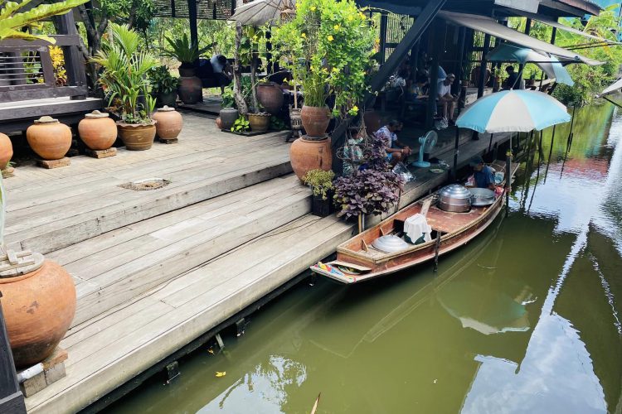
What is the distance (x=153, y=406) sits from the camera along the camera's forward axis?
3.53 metres

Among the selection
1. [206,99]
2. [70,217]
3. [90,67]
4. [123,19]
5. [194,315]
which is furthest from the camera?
[206,99]

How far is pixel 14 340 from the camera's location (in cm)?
262

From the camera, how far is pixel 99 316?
358cm

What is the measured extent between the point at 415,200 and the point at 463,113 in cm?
146

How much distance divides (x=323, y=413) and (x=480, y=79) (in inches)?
367

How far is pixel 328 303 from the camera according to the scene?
4.96 m

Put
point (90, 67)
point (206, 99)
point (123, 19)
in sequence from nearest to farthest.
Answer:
1. point (90, 67)
2. point (123, 19)
3. point (206, 99)

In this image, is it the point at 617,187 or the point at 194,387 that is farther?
the point at 617,187

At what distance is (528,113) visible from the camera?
20.3 ft

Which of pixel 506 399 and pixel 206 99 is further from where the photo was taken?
pixel 206 99

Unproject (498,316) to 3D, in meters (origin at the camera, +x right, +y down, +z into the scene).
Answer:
(2.02, 1.18, 4.97)

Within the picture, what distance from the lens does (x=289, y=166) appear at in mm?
6613

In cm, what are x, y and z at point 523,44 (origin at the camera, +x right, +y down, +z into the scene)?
(306, -234, 666)

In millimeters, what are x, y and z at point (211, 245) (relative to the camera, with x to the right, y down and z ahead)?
(-968, 374, 4488)

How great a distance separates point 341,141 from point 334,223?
1117mm

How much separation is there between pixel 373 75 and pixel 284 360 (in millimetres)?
3777

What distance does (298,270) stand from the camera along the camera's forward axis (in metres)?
4.70

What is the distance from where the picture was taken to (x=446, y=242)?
221 inches

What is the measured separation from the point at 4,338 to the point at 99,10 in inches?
291

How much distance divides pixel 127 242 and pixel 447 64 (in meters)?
9.49

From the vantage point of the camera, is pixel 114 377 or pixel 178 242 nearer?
pixel 114 377

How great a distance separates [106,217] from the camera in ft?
14.6
